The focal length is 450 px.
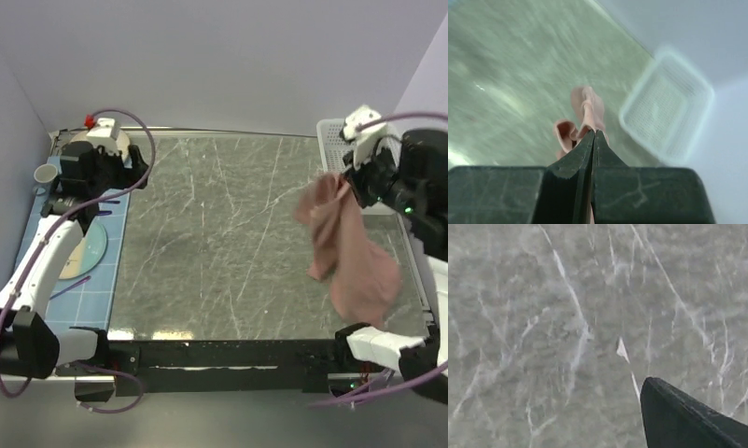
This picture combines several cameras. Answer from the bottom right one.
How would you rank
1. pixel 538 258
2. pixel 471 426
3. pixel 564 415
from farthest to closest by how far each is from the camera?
pixel 538 258
pixel 564 415
pixel 471 426

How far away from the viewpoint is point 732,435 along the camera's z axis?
0.324ft

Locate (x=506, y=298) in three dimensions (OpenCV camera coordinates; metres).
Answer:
(-0.091, -0.037, 0.435)

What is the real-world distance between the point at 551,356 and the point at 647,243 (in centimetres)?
17.4

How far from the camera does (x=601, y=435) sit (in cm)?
41.8

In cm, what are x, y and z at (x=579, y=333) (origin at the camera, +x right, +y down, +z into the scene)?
(-1.9, -0.2, 44.6)

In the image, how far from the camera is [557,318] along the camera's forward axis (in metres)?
0.45

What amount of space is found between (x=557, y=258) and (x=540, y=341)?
0.09 metres

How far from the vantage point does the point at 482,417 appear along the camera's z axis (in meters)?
0.39

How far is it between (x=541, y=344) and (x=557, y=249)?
0.11 m

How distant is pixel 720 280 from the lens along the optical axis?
20.44 inches

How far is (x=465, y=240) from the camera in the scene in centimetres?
44.3

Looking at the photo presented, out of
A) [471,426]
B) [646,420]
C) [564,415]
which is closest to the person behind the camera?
[646,420]

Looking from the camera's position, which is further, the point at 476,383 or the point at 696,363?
the point at 696,363

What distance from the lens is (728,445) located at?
0.308 ft

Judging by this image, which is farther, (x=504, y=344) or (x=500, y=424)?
(x=504, y=344)

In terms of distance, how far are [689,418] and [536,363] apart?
1.058 ft

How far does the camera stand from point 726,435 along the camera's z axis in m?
0.10

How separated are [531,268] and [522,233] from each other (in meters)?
0.04

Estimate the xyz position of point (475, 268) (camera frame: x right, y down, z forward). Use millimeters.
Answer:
(-123, -68, 436)

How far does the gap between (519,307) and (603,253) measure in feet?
0.37

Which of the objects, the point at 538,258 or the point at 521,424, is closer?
the point at 521,424

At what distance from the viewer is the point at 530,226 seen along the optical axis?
1.544ft
